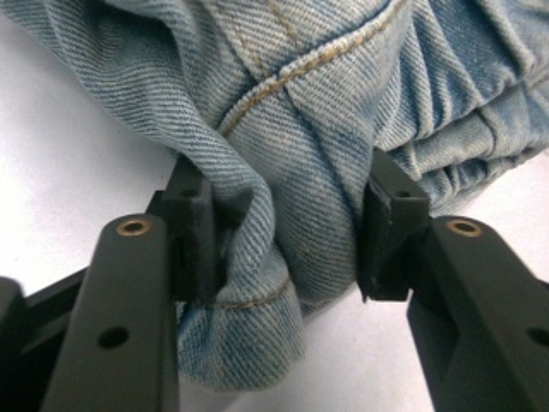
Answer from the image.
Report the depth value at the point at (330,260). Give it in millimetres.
Somewhere near 90 millimetres.
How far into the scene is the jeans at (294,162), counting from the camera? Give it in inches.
Roughly 3.2 inches from the viewpoint.
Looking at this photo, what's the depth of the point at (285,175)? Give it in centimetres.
Roughly 8.4 centimetres.
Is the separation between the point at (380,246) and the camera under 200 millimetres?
yes
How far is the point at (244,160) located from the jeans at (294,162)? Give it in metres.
My estimate is 0.012 metres.
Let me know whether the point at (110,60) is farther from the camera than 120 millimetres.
no
